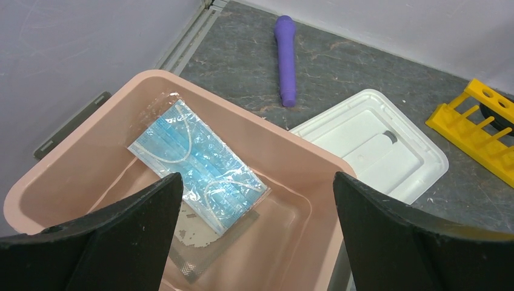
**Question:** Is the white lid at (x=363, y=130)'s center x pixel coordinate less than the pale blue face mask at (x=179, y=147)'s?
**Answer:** no

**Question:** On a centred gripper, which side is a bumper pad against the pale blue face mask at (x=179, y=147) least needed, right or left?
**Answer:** right

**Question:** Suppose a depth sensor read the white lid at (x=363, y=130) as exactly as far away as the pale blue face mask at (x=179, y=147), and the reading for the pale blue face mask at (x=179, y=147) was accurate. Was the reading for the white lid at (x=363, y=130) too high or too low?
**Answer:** too low

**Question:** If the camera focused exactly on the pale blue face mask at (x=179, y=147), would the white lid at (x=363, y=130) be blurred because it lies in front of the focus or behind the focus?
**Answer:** behind the focus

